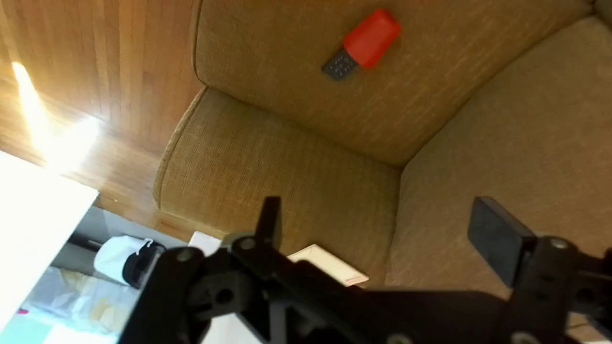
the red cup-like cover at (372,38)_width ... 6.7 centimeters
the black remote control at (340,64) → the red cup-like cover at (372,38) length ... 10.2 centimeters
distance camera to the red cup-like cover at (372,38) ... 62.1 centimeters
